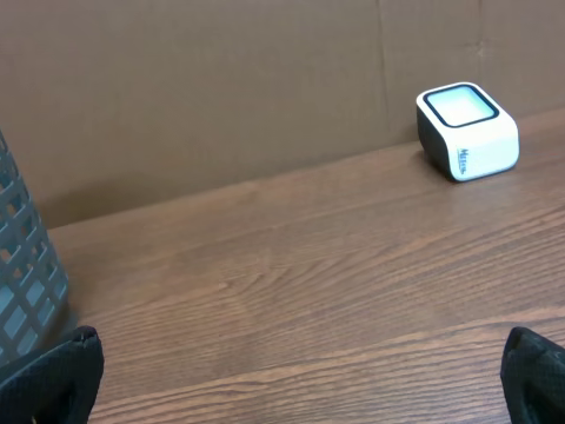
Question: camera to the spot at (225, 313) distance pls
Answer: 36.3 cm

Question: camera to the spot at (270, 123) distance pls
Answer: 59.3 cm

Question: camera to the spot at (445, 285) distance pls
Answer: 32.4 cm

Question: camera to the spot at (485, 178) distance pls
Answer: 45.5 cm

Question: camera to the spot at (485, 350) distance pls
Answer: 26.3 cm

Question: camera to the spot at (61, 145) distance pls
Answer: 60.7 cm

